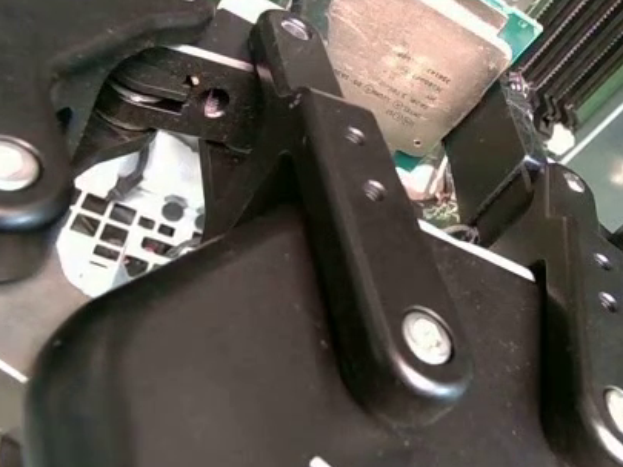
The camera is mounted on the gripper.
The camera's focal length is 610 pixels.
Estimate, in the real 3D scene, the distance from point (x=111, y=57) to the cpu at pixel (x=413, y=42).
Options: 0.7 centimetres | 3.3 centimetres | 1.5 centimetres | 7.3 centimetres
7.3 centimetres
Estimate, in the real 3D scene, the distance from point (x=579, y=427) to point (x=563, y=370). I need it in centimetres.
0.9 centimetres
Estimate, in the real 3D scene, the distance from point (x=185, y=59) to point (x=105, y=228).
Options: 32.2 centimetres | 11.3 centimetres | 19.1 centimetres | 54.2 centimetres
19.1 centimetres
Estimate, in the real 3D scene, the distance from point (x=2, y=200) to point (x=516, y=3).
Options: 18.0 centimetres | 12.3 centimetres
18.0 centimetres
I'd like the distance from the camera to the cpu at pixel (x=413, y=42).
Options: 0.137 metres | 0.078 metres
0.137 metres
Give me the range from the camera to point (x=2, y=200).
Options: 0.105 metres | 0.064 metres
0.064 metres
